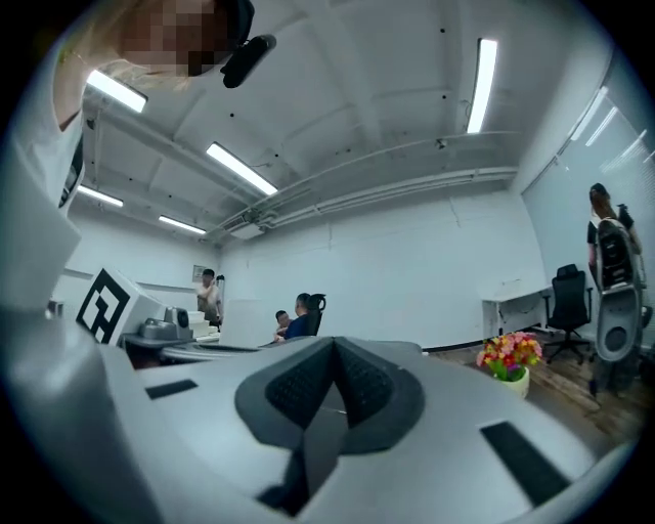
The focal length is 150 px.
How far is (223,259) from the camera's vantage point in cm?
475.8

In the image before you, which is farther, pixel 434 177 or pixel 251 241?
pixel 251 241

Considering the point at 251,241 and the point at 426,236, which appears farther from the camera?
the point at 251,241

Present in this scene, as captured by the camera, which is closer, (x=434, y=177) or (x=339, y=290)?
(x=434, y=177)

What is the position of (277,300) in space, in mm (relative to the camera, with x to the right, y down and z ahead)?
(-1333, 886, 3384)

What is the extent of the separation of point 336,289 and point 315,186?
2225mm

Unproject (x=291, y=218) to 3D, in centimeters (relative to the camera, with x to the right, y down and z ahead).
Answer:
(-93.6, -92.1, 311.7)

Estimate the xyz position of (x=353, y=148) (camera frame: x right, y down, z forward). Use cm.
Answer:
(34.4, -216.7, 255.3)

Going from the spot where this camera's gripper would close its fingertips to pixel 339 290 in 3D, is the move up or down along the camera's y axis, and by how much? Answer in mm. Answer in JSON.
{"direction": "down", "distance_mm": 477}

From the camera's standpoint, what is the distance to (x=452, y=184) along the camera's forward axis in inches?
81.42

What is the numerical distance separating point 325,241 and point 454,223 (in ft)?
8.130

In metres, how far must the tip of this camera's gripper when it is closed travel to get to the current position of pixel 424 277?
2.684

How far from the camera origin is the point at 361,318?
2614 mm

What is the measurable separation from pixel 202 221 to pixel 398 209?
15.748ft

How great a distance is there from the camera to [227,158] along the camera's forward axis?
1.490 metres

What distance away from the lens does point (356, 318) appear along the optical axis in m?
2.647

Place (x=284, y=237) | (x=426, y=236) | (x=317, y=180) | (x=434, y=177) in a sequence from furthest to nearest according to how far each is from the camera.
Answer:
(x=284, y=237) > (x=317, y=180) > (x=426, y=236) > (x=434, y=177)

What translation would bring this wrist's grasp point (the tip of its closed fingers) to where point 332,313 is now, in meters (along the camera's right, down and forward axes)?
(-0.058, 0.924, 2.724)

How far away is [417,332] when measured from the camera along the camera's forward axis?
2.227 m

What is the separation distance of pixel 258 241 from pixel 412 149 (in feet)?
14.017

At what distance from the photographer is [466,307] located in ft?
6.475

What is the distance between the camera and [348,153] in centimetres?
263.8

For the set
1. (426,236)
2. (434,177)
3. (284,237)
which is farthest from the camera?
(284,237)

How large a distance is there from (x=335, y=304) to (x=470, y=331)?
2.386 meters

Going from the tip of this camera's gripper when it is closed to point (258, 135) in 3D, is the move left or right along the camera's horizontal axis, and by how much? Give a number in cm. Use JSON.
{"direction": "left", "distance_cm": 128.2}

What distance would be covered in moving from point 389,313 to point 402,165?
109.90 inches

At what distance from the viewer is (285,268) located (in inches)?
137.21
